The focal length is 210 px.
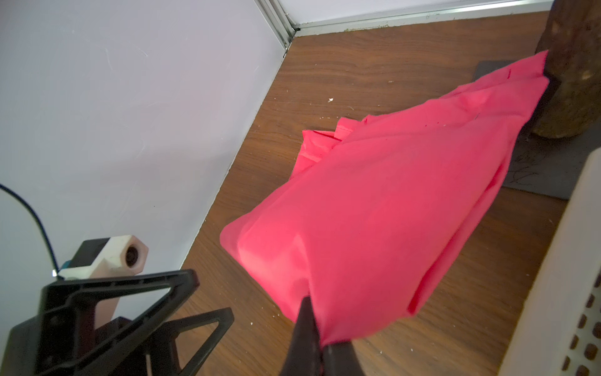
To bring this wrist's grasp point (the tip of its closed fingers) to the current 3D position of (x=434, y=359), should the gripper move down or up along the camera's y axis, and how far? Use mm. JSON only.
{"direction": "down", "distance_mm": 95}

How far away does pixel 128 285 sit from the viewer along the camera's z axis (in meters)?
0.142

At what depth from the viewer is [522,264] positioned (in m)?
0.186

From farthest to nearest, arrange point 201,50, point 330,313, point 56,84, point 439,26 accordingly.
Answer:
point 201,50 → point 439,26 → point 56,84 → point 330,313

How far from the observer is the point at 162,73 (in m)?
0.353

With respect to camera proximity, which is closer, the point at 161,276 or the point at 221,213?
the point at 161,276

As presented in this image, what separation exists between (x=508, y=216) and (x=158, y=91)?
500mm

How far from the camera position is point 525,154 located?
0.207m

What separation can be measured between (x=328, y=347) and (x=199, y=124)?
1.453 feet

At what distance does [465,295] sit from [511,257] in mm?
52

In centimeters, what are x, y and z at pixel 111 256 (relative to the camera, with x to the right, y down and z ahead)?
(-17.9, 5.8, 19.5)

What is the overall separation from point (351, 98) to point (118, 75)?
0.356 m

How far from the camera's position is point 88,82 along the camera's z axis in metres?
0.290

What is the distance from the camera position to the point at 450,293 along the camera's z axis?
0.202 m

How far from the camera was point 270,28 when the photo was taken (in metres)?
0.483

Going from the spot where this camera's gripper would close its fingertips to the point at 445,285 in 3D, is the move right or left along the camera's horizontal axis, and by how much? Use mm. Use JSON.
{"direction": "right", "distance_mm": 137}

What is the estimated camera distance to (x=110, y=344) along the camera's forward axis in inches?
4.72

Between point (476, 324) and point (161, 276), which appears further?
point (476, 324)

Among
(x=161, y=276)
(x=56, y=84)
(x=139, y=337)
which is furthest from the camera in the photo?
(x=56, y=84)

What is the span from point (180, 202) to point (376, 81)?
1.345 ft

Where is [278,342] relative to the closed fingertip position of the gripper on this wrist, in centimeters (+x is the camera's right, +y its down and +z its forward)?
(-3.3, 12.7, 16.7)

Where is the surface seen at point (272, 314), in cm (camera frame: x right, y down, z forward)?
(-4.2, 15.5, 27.8)

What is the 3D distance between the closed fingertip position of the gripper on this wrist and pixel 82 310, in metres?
0.142

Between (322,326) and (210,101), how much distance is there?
17.80 inches

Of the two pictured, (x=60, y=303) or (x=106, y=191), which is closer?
(x=60, y=303)

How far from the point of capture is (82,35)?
27.6 cm

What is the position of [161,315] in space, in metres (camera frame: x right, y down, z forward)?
(-0.091, 0.076, 0.135)
